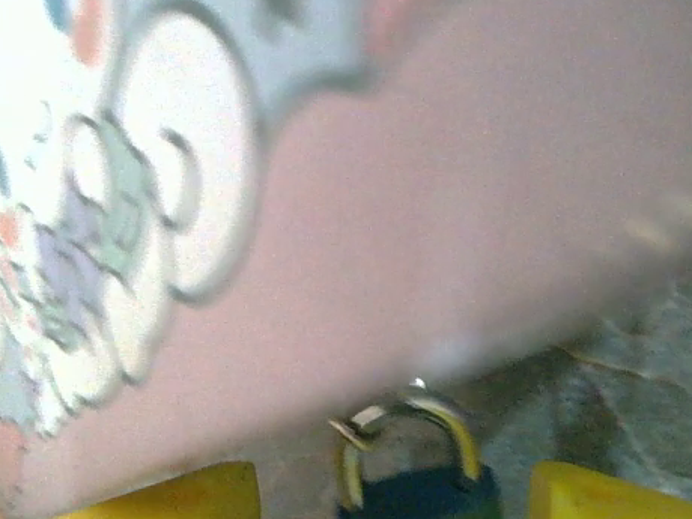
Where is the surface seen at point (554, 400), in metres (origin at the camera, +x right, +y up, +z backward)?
(0.039, -0.026, -0.107)

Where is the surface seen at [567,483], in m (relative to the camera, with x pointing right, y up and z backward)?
(0.030, -0.030, -0.076)

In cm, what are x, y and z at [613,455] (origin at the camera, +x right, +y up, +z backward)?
(4.7, -3.4, -9.9)

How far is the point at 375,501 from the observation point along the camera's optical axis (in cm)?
8.6

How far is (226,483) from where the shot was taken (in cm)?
8.0

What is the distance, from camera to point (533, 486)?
3.29 inches

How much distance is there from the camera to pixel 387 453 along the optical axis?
0.145 m

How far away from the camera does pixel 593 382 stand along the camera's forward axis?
0.328ft

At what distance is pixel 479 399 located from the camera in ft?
0.395

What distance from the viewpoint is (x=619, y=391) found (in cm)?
9.7

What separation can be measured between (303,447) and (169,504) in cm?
10.4

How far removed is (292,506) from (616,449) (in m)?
0.115

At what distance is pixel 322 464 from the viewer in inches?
6.61

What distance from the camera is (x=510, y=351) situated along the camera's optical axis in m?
0.107

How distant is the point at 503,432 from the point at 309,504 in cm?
8.2
